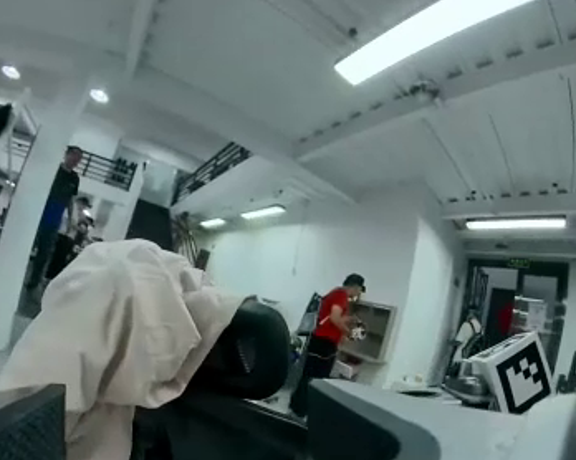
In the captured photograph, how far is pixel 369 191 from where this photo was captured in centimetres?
366.5

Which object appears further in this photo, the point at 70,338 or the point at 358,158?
the point at 358,158

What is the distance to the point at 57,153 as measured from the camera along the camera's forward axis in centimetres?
142.6

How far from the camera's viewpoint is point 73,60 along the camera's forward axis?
5.000 feet

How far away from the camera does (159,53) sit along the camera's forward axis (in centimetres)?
183.6

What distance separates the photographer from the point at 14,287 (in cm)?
111.2

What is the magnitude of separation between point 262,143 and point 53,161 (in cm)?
209.6

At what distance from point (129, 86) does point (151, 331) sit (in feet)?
8.52

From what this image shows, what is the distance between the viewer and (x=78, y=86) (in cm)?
155.9

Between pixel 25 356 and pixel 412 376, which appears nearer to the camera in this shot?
pixel 25 356

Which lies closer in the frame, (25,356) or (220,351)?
(25,356)

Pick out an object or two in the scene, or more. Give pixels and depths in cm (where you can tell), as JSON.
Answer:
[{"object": "chair", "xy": [220, 454]}, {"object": "garment", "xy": [123, 330], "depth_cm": 16.9}]

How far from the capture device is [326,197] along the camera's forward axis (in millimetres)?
4230

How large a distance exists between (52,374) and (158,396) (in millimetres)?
101

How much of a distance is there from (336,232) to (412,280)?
4.360 feet

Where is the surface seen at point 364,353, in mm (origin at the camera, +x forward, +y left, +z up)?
(2778, -943, -1357)

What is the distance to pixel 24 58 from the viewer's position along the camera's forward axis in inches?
49.64

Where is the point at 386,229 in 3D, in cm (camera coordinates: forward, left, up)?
(329.7, -124.1, 2.2)
